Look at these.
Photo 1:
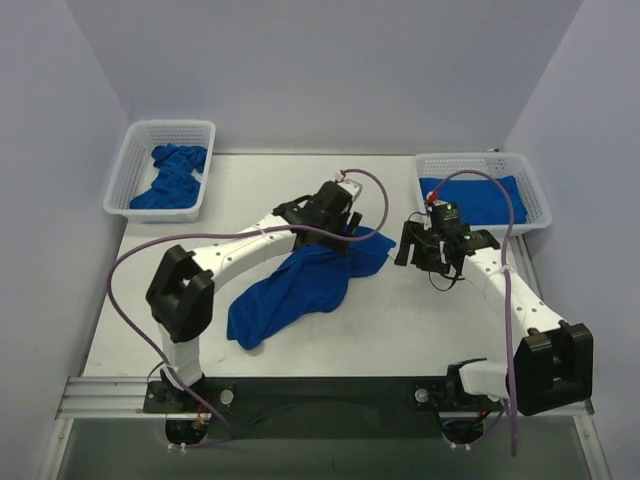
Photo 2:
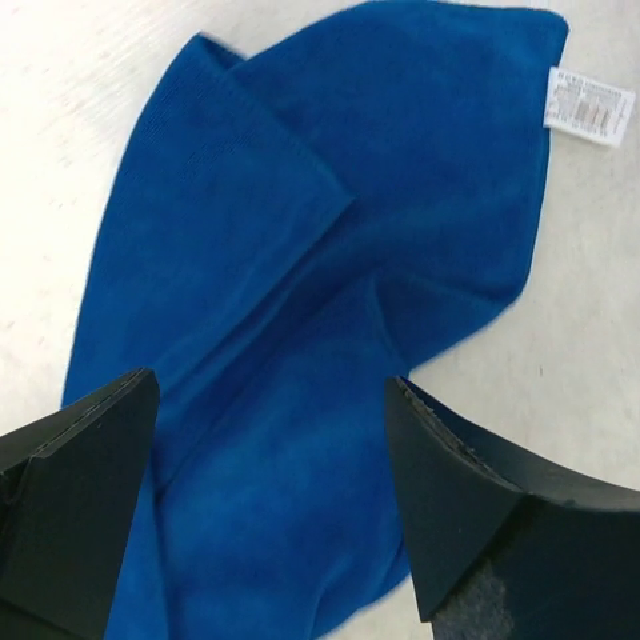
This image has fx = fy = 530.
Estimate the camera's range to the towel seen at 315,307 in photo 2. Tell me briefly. About 24.4 centimeters.
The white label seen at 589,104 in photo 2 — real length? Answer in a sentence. My estimate is 3.9 centimeters.
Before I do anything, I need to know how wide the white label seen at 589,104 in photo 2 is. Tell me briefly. Approximately 2.5 centimeters.
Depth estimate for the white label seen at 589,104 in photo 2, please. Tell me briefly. Close to 23.3 centimeters.
